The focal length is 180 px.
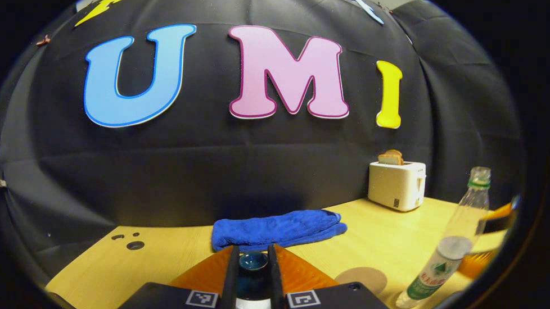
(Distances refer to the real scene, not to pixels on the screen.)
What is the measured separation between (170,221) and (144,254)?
0.169 meters

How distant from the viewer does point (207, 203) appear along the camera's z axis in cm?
47.0

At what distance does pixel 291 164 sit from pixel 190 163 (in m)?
0.274

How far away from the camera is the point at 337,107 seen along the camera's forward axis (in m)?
0.512

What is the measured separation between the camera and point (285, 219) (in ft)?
1.723

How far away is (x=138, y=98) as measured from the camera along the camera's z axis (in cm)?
31.8

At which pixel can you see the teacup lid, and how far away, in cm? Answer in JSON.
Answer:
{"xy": [253, 265], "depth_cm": 10.7}

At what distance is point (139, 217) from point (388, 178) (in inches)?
32.52

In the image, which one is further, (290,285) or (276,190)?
(276,190)

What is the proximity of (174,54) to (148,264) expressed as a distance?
1.863 feet

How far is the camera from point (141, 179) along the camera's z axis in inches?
15.08

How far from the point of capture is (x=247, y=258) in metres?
0.114

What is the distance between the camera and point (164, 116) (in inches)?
14.40

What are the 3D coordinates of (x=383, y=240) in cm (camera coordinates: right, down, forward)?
(27.4, 22.7, 33.4)

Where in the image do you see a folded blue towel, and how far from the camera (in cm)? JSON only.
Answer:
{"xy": [277, 227], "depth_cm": 47.0}

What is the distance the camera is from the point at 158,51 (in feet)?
1.024

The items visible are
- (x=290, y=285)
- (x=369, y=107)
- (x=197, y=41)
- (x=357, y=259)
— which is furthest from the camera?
(x=369, y=107)

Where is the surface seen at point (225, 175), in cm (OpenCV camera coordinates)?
(-12.8, 6.2, 46.0)

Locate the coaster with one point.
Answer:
(361,279)

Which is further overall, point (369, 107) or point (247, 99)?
point (369, 107)

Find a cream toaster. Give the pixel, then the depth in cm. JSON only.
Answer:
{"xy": [397, 184], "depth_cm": 48.9}
